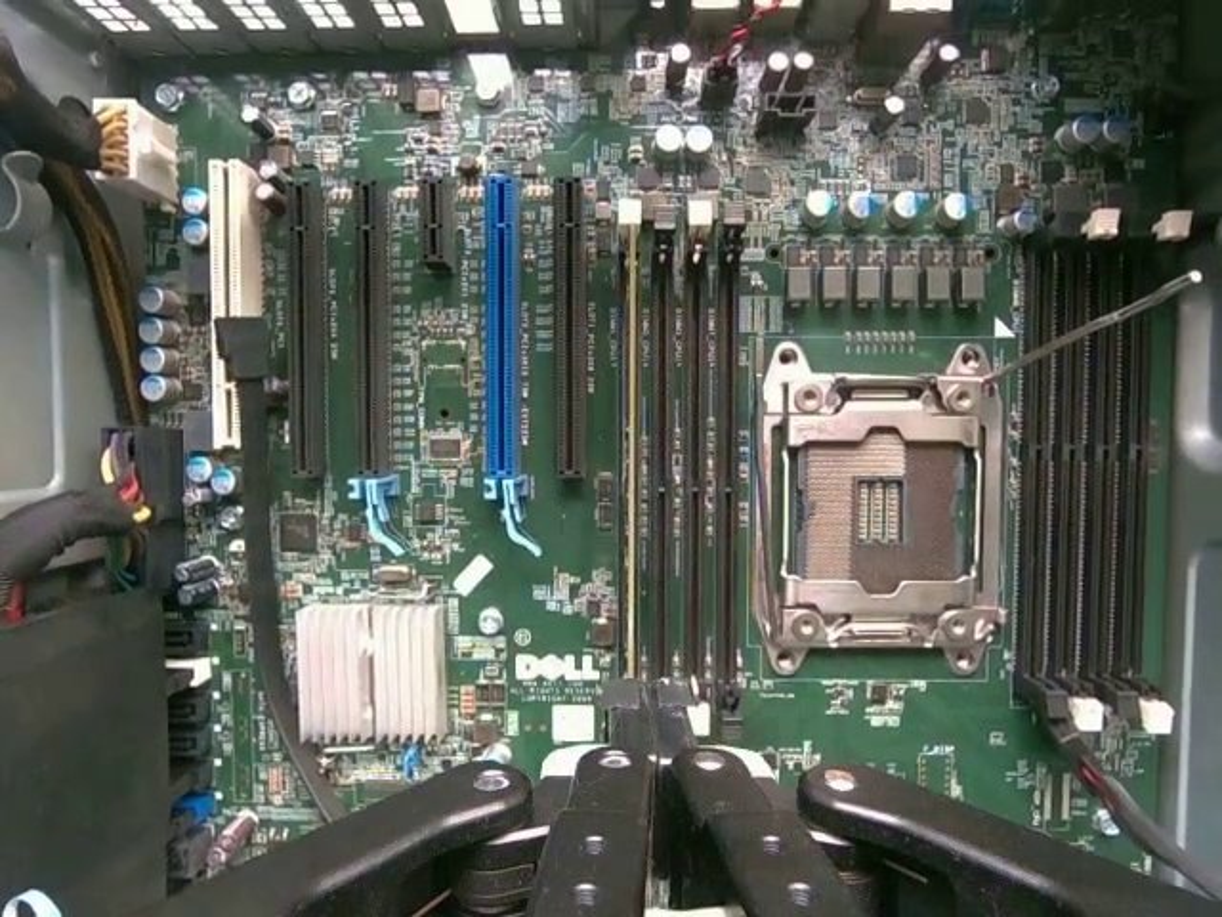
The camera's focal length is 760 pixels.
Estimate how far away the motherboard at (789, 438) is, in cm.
23.8
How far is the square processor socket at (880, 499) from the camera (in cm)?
23.3
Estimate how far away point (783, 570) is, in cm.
23.1
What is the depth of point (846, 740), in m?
0.24
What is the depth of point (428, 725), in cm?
23.3
